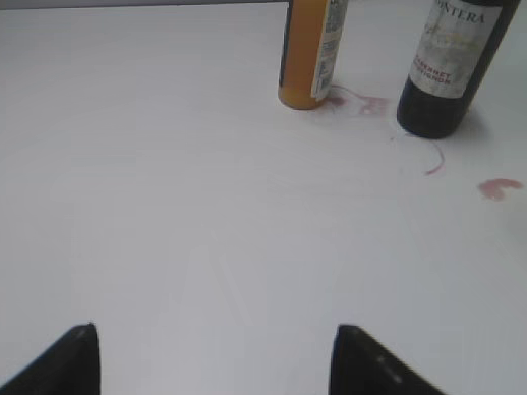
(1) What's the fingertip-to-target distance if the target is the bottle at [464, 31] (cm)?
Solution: 37.6
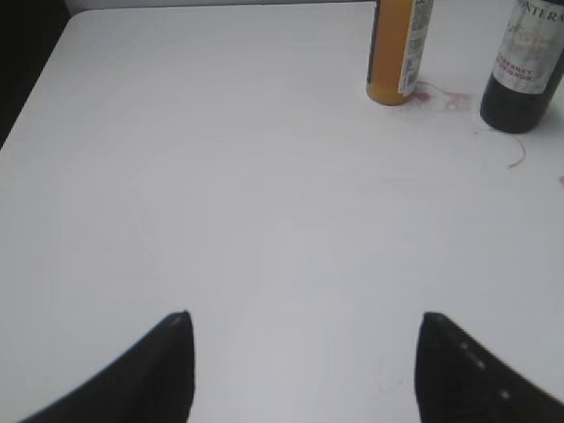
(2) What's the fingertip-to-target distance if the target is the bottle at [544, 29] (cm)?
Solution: 37.6
